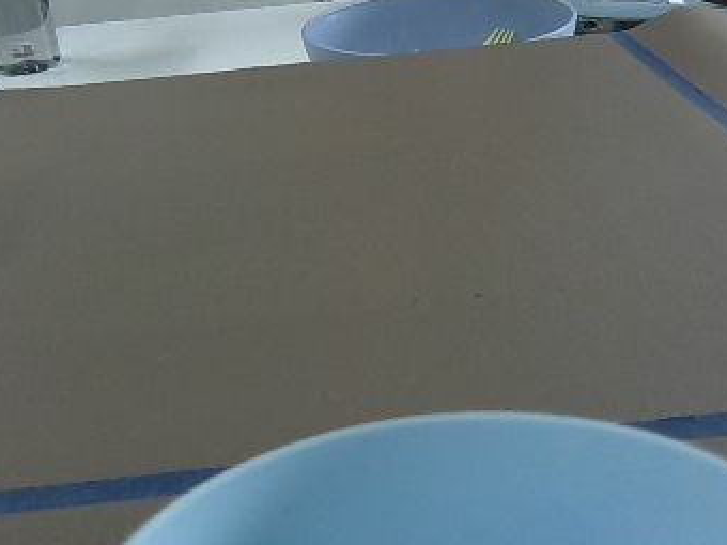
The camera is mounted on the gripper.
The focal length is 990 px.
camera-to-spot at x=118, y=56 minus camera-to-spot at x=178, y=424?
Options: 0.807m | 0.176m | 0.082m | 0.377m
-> 0.807m
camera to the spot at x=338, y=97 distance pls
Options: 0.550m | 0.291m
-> 0.550m
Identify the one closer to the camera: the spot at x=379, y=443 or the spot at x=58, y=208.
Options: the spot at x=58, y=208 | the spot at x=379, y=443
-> the spot at x=379, y=443
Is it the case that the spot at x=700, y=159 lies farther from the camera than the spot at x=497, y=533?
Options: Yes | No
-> Yes
